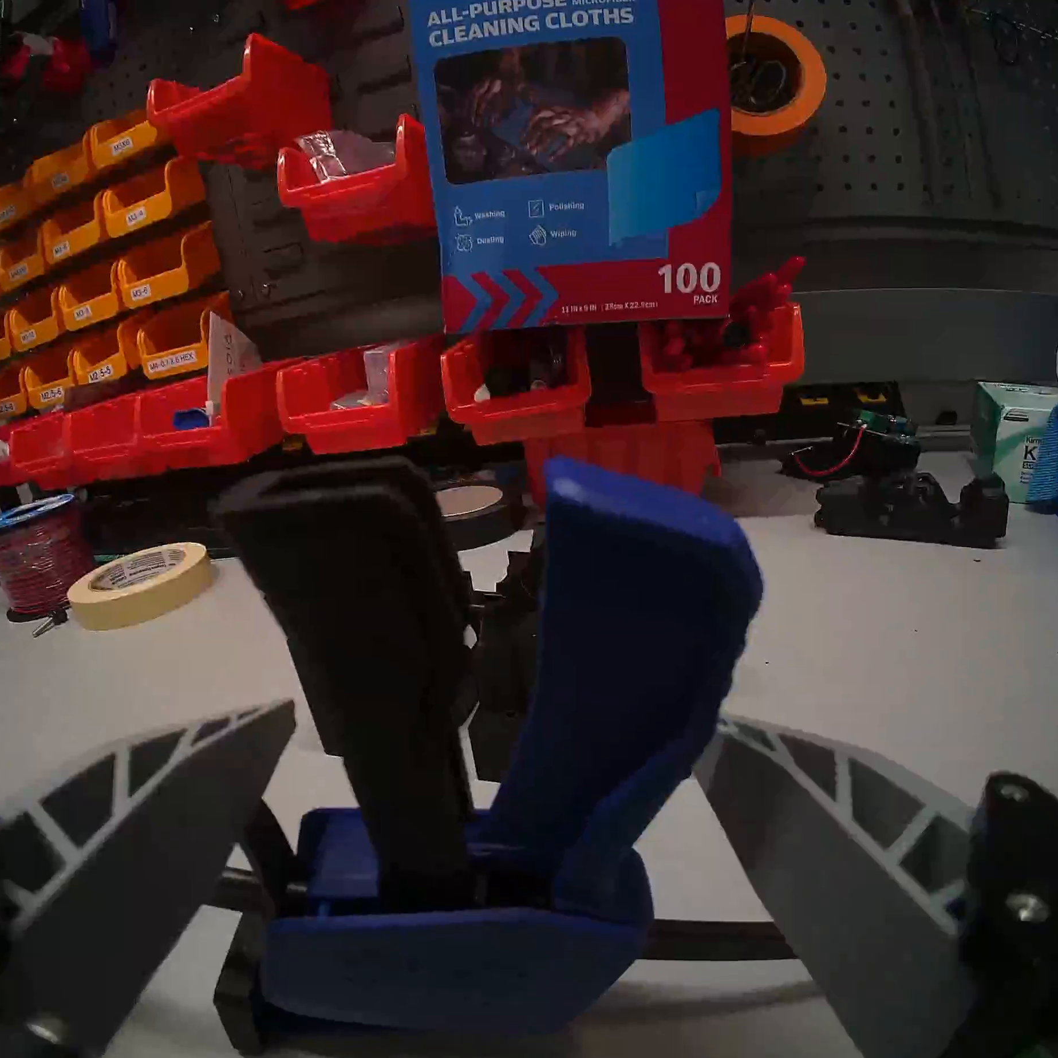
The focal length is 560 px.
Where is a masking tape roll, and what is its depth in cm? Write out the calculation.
Pixel: (142, 585)
Endpoints: (72, 611), (210, 561)
Apparent size = √((210 - 72)² + (611 - 561)²) = 147 px
Real size ≈ 11.0 cm
Depth = focal length · real size / apparent size = 560 · 11.0 / 147 = 41.9 cm
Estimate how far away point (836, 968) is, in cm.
6.1
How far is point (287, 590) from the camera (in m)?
0.072
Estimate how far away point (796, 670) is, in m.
0.246
